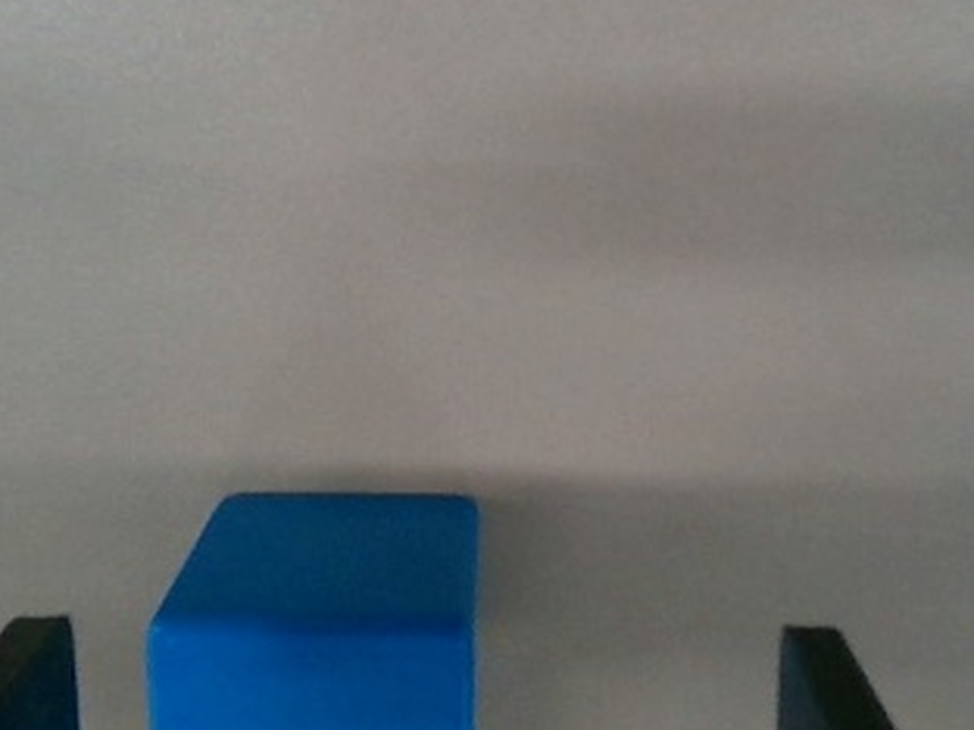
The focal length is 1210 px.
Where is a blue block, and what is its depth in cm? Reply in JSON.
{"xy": [319, 691], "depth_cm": 17.7}
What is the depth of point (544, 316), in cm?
22.0
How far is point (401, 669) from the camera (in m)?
0.18
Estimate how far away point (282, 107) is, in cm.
21.5
